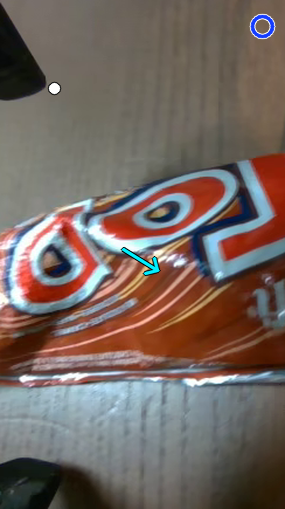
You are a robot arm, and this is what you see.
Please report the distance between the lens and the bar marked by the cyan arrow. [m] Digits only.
0.074
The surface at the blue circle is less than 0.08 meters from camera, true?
no
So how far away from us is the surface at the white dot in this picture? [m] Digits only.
0.162
